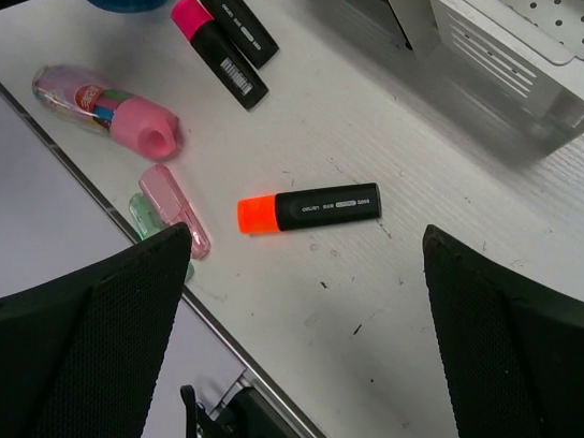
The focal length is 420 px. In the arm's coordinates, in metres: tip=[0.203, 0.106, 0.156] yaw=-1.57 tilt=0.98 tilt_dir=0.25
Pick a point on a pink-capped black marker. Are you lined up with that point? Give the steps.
Pink-capped black marker: at (198, 25)
Where the gripper would land, going straight down: (388, 222)
Offset right in the picture: about -0.145 m
Offset up in the picture: about 0.150 m
Picture right, in the arm's axes = (cos(yaw), sin(yaw)) = (cos(-1.57), sin(-1.57)) = (0.001, -1.000)
Picture up, in the arm's axes = (-sin(yaw), cos(yaw)) = (1.000, 0.001)
Move = offset right * picture right + offset up * picture up = -0.145 * (0.001, -1.000) + 0.150 * (1.000, 0.001) = (0.150, 0.145) m
Goal = tip + move = (0.203, 0.106) + (0.150, 0.145) = (0.353, 0.251) m
Length of the move = sqrt(0.150^2 + 0.145^2) = 0.209 m
Lined up (within 0.02 m)? 0.209 >= 0.02, so no
